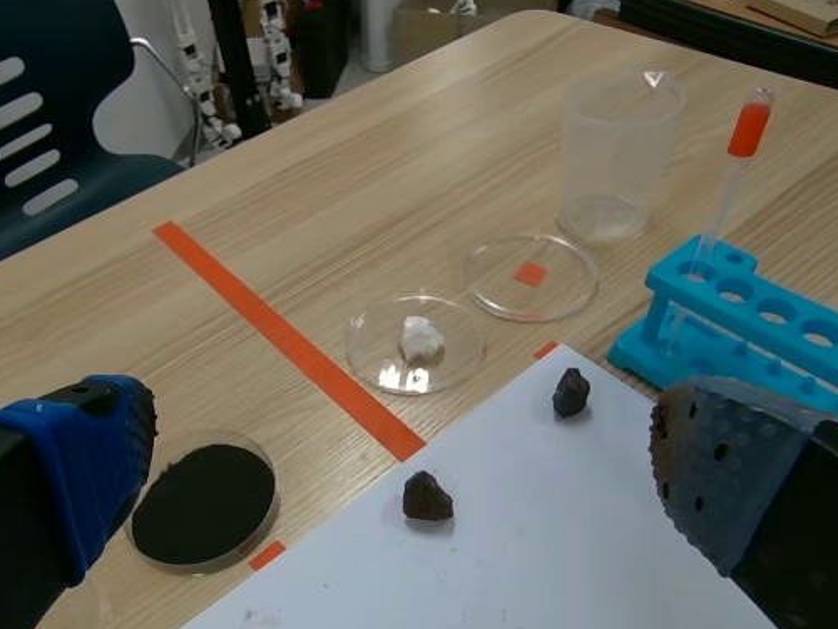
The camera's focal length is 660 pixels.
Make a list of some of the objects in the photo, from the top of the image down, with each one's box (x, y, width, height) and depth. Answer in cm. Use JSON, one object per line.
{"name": "clear plastic beaker", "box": [559, 70, 127, 173], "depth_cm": 41.2}
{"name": "test tube with orange cap", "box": [667, 87, 107, 264], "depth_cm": 29.6}
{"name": "clear petri dish", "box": [463, 234, 134, 87], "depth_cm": 46.9}
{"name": "red plastic object", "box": [514, 263, 33, 25], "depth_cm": 47.0}
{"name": "clear petri dish", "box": [345, 294, 140, 101], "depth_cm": 44.7}
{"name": "white chunk", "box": [400, 316, 45, 49], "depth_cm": 42.2}
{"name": "dark brown rock", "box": [552, 368, 38, 50], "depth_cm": 37.6}
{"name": "petri dish with black powder", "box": [125, 432, 154, 142], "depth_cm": 37.4}
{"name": "dark brown rock", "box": [403, 472, 50, 50], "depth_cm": 34.3}

